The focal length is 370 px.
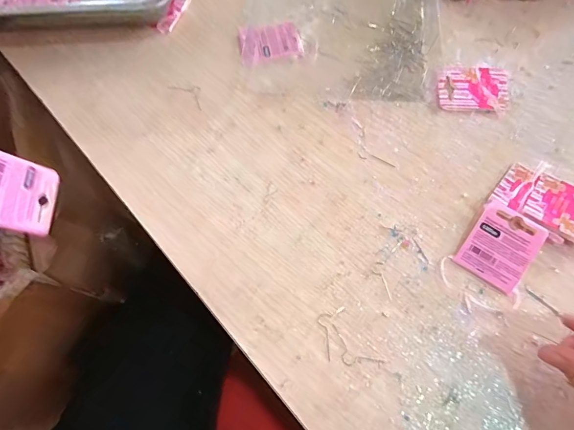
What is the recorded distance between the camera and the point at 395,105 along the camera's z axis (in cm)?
32.9

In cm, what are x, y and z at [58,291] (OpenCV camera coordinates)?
(-23.6, 7.9, 37.9)

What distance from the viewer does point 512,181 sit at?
294 millimetres

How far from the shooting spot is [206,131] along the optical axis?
1.086 feet

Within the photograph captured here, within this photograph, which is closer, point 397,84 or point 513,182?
point 513,182

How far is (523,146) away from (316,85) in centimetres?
18.5

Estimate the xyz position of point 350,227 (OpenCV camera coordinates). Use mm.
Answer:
(50, 10, 291)

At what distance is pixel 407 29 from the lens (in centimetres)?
35.9

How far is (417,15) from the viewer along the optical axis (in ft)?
1.196

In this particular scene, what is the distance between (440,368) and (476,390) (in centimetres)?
2.6

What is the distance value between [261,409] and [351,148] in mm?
399

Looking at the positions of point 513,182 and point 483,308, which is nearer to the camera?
point 483,308

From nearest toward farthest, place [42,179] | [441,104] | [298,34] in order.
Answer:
[42,179] < [441,104] < [298,34]

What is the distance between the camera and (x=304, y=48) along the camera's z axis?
14.16 inches

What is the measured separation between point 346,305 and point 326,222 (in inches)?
2.63

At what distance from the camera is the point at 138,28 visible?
37.7 cm

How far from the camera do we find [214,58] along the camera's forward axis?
14.11 inches

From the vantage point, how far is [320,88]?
0.340 meters

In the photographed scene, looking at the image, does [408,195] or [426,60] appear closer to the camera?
[408,195]

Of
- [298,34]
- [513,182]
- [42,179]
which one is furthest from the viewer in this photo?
[298,34]

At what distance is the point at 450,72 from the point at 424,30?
0.057m

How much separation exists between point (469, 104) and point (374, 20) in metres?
0.129

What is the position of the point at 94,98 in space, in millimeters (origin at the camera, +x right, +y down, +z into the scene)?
(-182, -111, 349)
